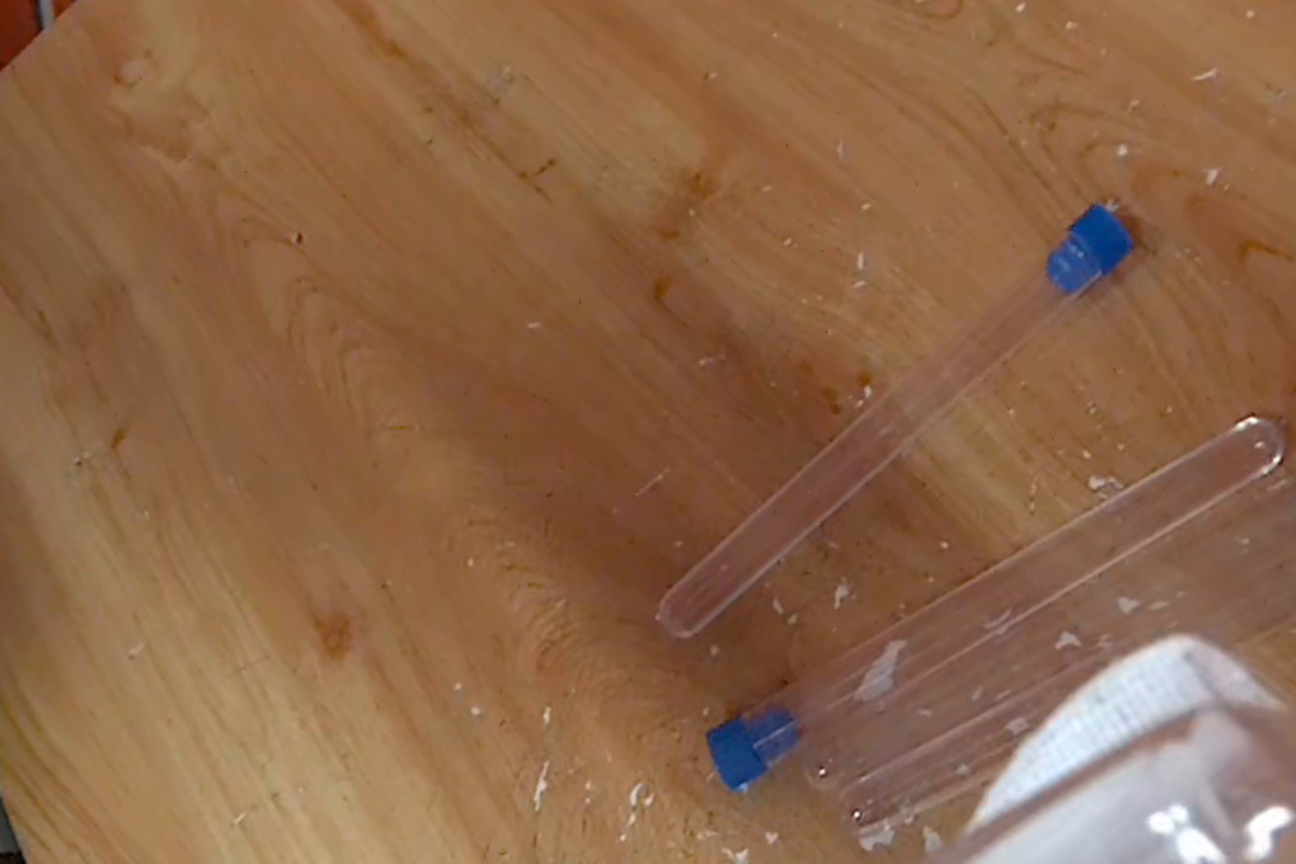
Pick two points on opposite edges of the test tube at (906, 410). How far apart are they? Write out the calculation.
True size ≈ 16.4 cm
Edge pixels: (662, 627), (1121, 220)
Apparent size = sqrt((1121 - 662)^2 + (627 - 220)^2) = 613 px
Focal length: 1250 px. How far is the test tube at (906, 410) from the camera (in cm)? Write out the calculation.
Depth = focal length * true size / apparent size = 1250 * 16.4 / 613 = 33.4 cm
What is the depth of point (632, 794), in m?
0.338
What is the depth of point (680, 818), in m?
0.332
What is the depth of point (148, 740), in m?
0.393
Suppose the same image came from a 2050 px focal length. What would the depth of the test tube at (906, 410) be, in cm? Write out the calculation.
Depth = focal length * true size / apparent size = 2050 * 16.4 / 613 = 54.8 cm
